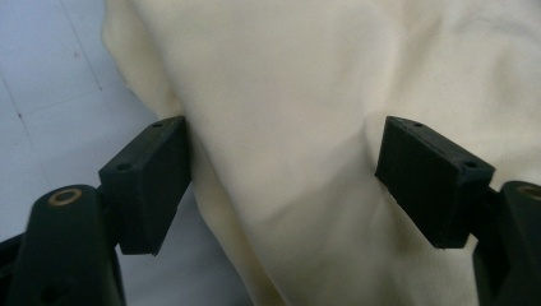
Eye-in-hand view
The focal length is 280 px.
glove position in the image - not in frame
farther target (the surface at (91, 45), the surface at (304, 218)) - the surface at (91, 45)
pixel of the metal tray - no metal tray in view
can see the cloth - YES
